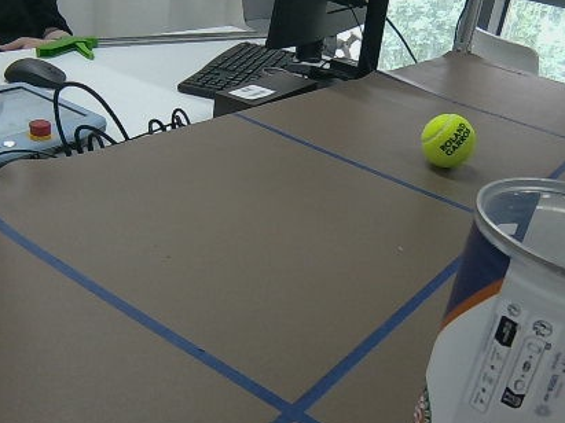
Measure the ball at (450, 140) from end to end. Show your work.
Real size ≈ 6.6 cm
Edge pixels: (421, 140), (474, 140)
Apparent size = 474 - 421 = 53 px
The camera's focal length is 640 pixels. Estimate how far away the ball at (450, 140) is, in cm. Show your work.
Depth = focal length * real size / apparent size = 640 * 6.6 / 53 = 79.7 cm
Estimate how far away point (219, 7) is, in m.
2.575
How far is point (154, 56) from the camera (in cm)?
144.1
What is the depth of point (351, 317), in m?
0.509
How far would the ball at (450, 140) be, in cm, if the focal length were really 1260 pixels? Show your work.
Depth = focal length * real size / apparent size = 1260 * 6.6 / 53 = 156.9 cm
